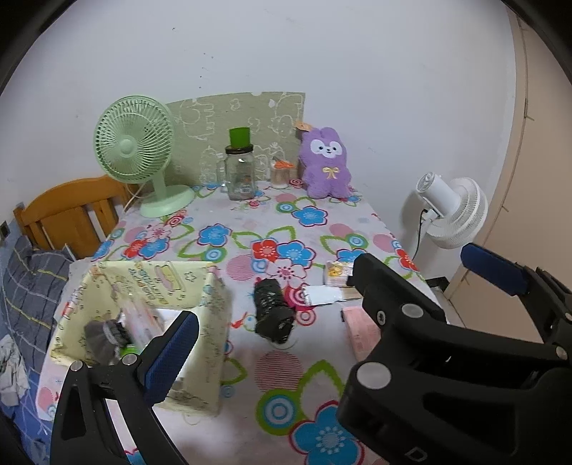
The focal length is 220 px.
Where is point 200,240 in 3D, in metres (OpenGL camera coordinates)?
(-0.182, 0.021, -0.432)

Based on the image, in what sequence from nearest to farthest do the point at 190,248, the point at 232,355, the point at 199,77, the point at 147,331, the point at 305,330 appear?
the point at 147,331
the point at 232,355
the point at 305,330
the point at 190,248
the point at 199,77

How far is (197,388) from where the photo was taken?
14.3cm

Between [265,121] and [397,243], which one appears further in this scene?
[265,121]

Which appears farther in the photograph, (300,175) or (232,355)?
(300,175)

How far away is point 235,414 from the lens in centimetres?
19.0

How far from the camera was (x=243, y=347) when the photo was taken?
0.851 feet

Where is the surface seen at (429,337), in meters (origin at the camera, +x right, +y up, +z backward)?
(0.036, -0.022, -0.045)

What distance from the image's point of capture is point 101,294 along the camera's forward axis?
0.737 ft

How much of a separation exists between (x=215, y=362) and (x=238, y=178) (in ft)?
1.451

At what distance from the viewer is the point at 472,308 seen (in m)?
0.967

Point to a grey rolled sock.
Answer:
[104, 338]

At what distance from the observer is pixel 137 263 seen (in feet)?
0.753

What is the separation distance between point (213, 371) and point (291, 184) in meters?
0.577

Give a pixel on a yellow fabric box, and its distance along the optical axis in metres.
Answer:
[154, 286], 0.249 metres

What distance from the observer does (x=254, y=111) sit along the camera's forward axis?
1.777 ft

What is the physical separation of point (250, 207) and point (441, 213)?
2.108 ft

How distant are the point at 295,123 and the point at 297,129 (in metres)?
0.021

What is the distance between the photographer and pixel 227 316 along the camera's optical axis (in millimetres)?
267

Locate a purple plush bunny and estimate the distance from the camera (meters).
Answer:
[324,165], 0.550 meters
